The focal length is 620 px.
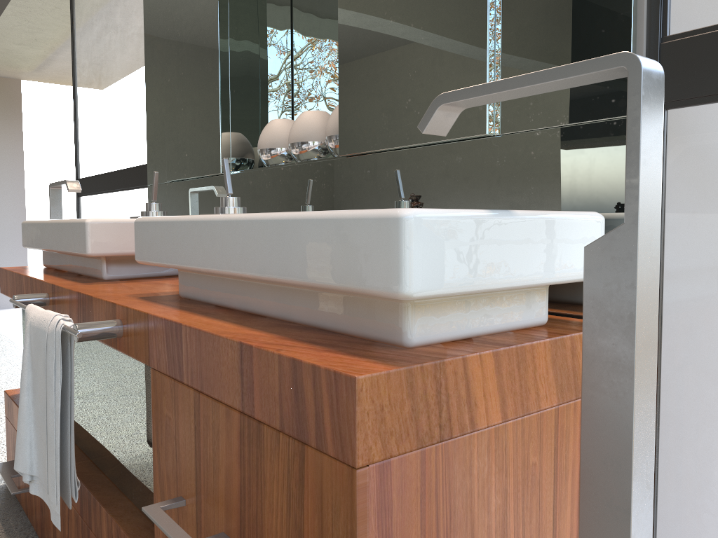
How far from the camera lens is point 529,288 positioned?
0.78m

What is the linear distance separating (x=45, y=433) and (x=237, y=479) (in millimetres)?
562

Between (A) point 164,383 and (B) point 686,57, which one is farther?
(A) point 164,383

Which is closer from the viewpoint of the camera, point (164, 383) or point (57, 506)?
point (164, 383)

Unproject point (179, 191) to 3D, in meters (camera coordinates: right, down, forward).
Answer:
(-0.58, -0.23, 2.00)

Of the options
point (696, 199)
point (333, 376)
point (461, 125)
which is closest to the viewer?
point (333, 376)

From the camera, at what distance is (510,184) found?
3.21 feet

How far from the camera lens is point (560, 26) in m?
0.90

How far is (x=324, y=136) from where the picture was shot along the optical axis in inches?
58.6

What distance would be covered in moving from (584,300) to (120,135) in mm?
4441

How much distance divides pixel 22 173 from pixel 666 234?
6.00 metres

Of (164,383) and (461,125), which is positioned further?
(461,125)

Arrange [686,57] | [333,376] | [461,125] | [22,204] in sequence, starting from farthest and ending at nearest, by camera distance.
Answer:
[22,204] → [461,125] → [686,57] → [333,376]

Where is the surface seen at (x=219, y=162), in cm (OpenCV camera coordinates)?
(-39, -28, 173)

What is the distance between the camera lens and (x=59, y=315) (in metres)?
1.11

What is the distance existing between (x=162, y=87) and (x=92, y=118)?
315 centimetres

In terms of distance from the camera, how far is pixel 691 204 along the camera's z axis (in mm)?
4718

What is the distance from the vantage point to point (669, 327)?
4.59m

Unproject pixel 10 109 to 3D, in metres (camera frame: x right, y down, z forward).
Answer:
(-3.50, -1.54, 6.24)

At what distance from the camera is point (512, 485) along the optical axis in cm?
69

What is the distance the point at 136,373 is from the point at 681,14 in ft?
15.7

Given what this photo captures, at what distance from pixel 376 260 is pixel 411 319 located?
8 centimetres

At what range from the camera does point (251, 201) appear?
5.35ft
